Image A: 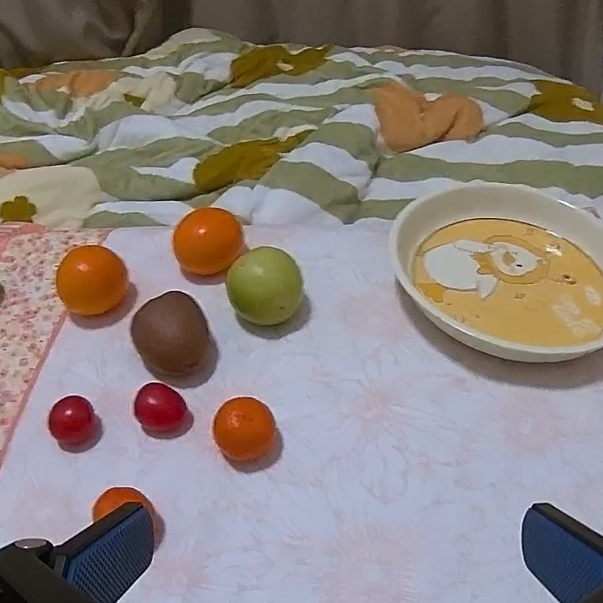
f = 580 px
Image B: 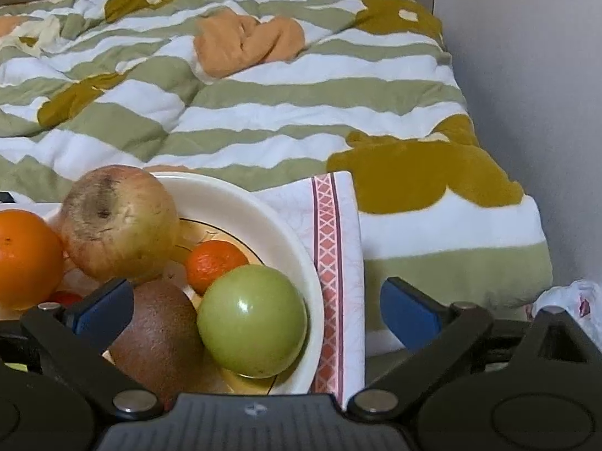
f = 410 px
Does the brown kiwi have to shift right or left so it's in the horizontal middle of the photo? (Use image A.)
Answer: Right
